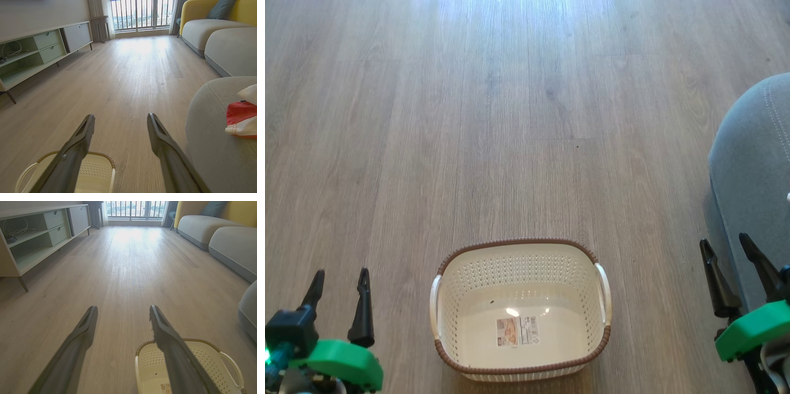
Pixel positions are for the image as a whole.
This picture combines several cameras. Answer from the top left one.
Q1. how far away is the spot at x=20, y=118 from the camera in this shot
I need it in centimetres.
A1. 92.7 cm.

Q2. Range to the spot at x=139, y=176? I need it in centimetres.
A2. 53.9 cm.

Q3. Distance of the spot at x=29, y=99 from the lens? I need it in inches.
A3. 45.4 in.

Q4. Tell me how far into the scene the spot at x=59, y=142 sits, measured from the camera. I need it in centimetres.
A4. 71.5 cm.

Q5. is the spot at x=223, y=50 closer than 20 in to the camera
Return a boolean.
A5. False

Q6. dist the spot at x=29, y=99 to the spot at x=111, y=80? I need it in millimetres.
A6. 789 mm.

